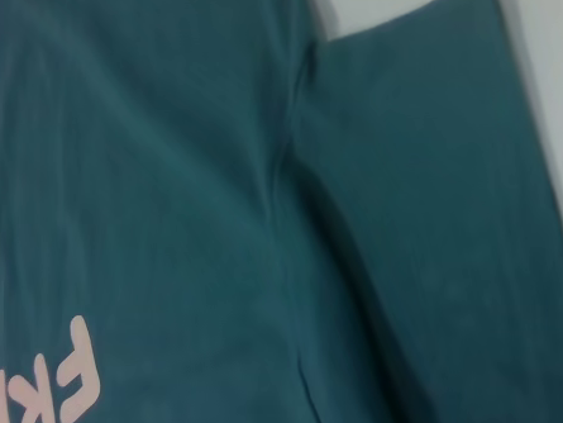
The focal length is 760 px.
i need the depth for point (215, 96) 34.8 centimeters.
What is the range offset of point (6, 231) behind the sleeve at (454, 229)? 19.9 centimeters.
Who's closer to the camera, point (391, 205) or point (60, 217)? Point (391, 205).
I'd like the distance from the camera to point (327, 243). 28.4 centimeters.
